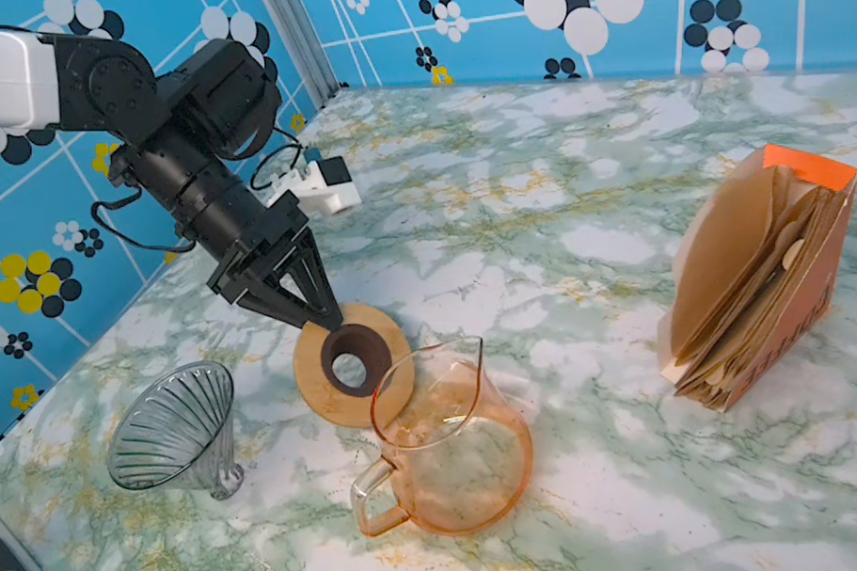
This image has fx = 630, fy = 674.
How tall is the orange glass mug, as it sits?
About 80 mm

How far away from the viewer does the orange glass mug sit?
About 465 mm

